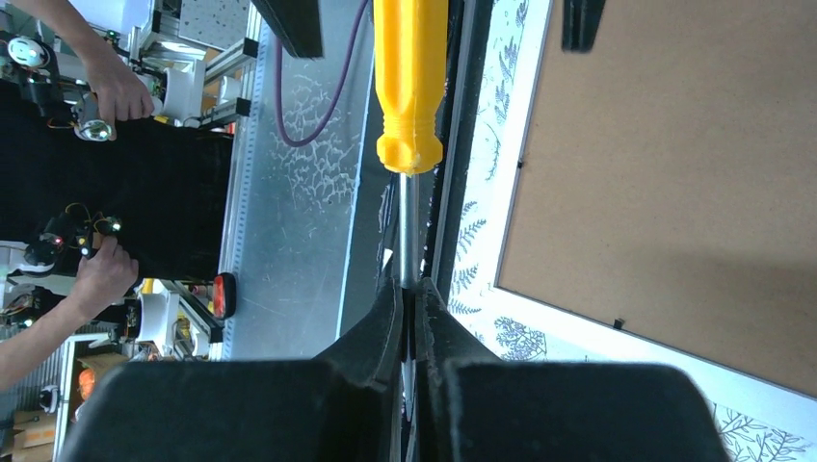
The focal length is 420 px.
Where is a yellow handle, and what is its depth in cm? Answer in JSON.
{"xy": [409, 19], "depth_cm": 8.9}
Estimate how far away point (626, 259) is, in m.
0.238
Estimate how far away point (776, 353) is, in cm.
18.7
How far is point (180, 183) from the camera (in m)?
0.893
